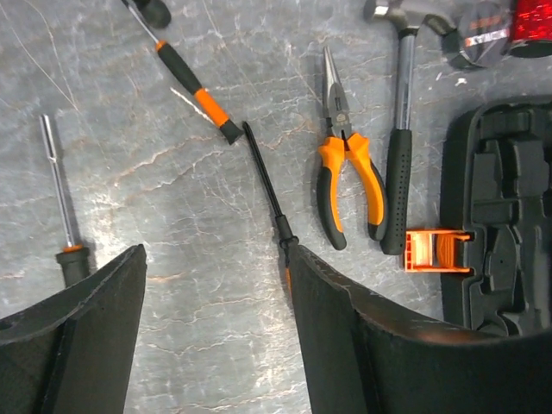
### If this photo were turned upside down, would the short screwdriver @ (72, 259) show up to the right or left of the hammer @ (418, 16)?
Right.

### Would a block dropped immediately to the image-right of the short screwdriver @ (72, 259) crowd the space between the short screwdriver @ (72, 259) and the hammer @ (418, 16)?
Yes.

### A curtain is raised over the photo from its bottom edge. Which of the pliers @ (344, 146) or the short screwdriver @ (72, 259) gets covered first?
The short screwdriver.

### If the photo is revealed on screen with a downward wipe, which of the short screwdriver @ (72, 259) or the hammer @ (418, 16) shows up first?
The hammer.

